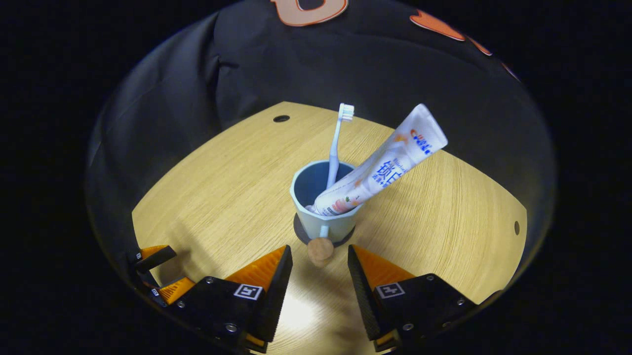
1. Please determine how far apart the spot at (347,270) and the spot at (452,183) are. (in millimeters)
316 millimeters
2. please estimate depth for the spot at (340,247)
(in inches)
8.4 inches
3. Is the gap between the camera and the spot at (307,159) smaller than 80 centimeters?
yes
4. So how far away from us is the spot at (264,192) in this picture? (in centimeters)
29.2 centimeters
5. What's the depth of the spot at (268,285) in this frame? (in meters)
0.071 meters
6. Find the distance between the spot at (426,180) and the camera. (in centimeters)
28.3 centimeters
